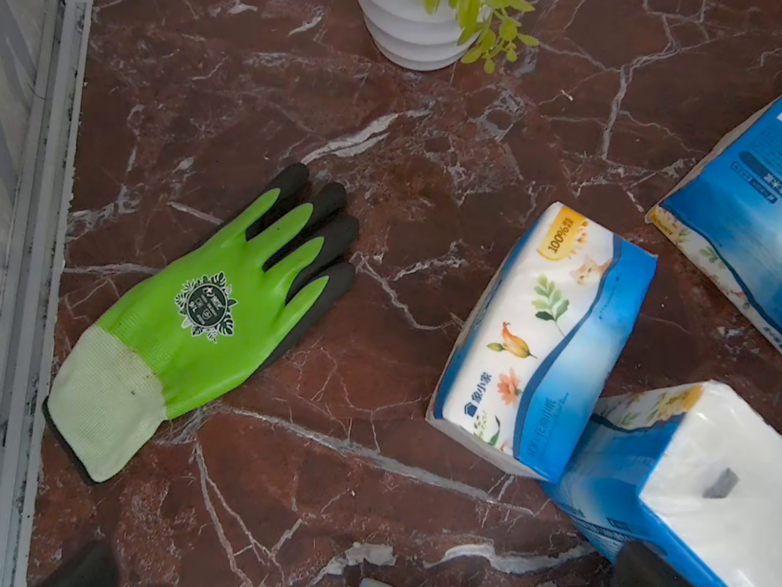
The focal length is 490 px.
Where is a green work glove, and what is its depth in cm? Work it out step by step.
Position in the image: (205, 322)
Opposite edges: (60, 435), (345, 214)
Apparent span = √((345 - 60)² + (435 - 214)²) = 361 px
Real span ≈ 23.0 cm
Distance from the camera = focal length · real span / apparent span = 490 · 23.0 / 361 = 31.2 cm
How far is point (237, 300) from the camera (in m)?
0.337
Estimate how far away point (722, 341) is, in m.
0.349
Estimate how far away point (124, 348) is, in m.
0.327
